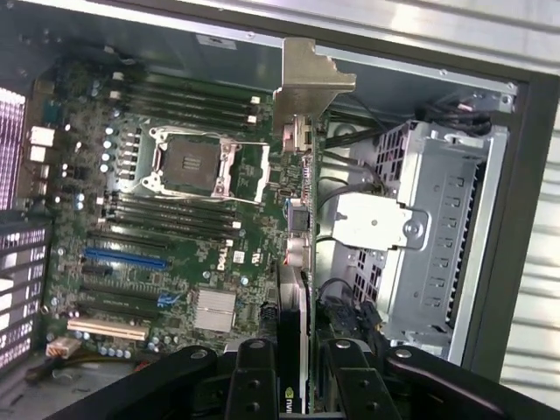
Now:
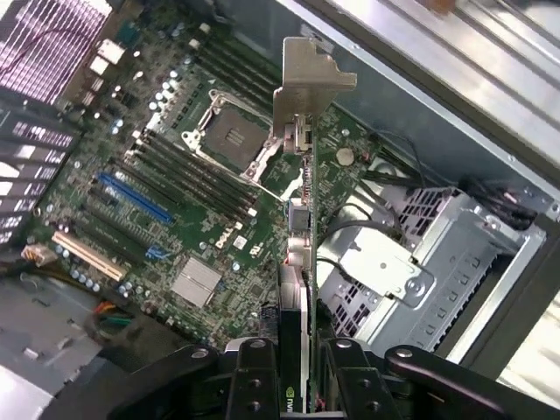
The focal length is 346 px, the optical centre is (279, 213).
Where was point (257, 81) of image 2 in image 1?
[189, 103]
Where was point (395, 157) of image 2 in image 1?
[347, 115]
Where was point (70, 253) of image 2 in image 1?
[90, 334]
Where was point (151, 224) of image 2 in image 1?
[151, 275]
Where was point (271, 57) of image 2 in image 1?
[191, 75]
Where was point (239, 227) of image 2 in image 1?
[230, 243]
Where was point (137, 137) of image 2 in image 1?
[103, 203]
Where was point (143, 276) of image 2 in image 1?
[165, 325]
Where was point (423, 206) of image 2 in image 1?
[391, 150]
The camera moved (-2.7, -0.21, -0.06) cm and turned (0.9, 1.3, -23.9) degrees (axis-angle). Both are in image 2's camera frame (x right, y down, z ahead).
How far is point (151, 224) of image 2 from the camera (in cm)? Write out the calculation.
In image 1: (151, 275)
Lens distortion: small
With the camera's turn undone = (151, 275) rotated by (-0.9, -1.3, 23.9) degrees = (126, 222)
Shift in x = 126 - 151 = -25 px
Pixels from centre = 126 - 279 = -153 px
Depth = (focal length * move right - pixels from centre * move ahead) / shift = (346 * (-2.7) - (-153) * (-0.06)) / (-25) = (-934.2 - 9.18) / (-25) = -943.38 / (-25) = 37.7 cm
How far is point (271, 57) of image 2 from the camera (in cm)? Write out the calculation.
In image 1: (191, 75)
Lens distortion: small
With the camera's turn undone = (191, 75) rotated by (-0.9, -1.3, 23.9) degrees = (246, 55)
Shift in x = 246 - 271 = -25 px
Pixels from centre = 246 - 279 = -33 px
Depth = (focal length * move right - pixels from centre * move ahead) / shift = (346 * (-2.7) - (-33) * (-0.06)) / (-25) = (-934.2 - 1.98) / (-25) = -936.18 / (-25) = 37.4 cm
